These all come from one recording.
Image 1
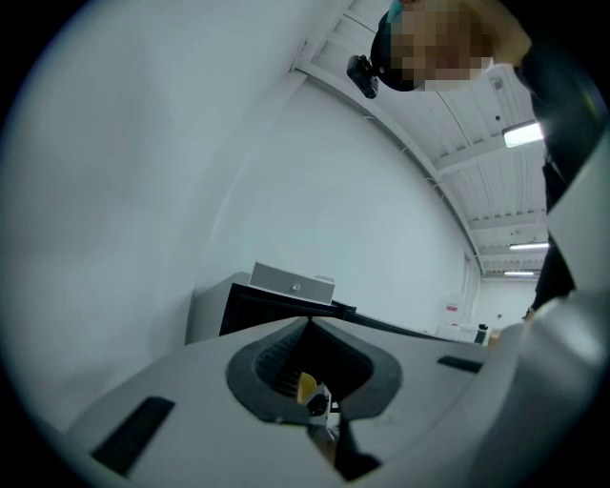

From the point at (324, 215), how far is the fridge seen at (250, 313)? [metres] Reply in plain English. The distance from the point at (324, 215) to the fridge seen at (250, 313) is 0.669 m.
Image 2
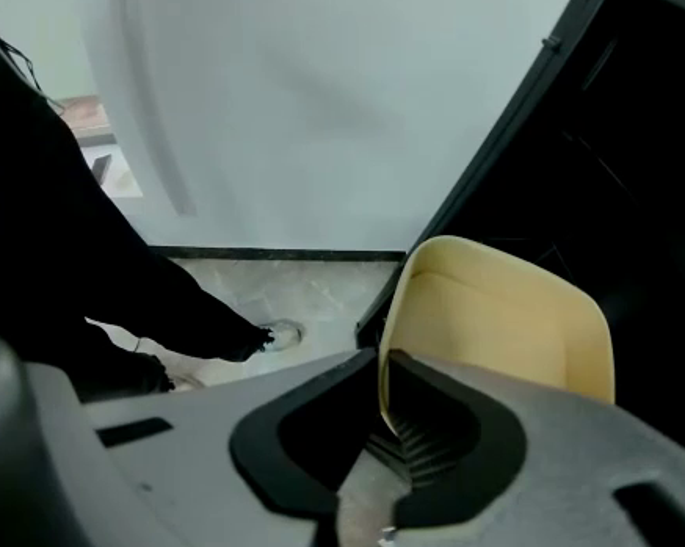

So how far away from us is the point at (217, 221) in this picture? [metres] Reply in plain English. Relative to the camera, the point at (217, 221) sits at a depth of 0.779 m.
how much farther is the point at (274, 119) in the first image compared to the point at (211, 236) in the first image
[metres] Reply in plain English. From the viewpoint, the point at (274, 119) in the first image is farther than the point at (211, 236) in the first image by approximately 0.171 m.
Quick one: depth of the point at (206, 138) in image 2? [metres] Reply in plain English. The range from the camera to the point at (206, 138) in image 2 is 0.502 m.
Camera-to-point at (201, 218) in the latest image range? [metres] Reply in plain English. Looking through the camera, the point at (201, 218) in the latest image is about 0.757 m away.
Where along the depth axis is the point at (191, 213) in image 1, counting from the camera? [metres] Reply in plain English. Judging by eye, the point at (191, 213) in image 1 is 0.535 m from the camera.
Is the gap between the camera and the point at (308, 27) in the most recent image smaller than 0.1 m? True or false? False
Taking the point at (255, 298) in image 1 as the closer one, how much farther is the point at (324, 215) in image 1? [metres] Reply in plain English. The point at (324, 215) in image 1 sits deeper in the scene than the point at (255, 298) in image 1, by 0.503 m.
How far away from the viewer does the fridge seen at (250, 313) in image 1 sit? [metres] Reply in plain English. The camera sees the fridge seen at (250, 313) in image 1 at a depth of 0.343 m.
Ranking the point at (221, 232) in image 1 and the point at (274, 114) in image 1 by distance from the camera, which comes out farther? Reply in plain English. Of the point at (221, 232) in image 1 and the point at (274, 114) in image 1, the one farther from the camera is the point at (274, 114) in image 1.
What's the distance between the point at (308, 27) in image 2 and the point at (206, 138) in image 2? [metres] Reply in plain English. The point at (308, 27) in image 2 and the point at (206, 138) in image 2 sit about 0.356 m from each other.
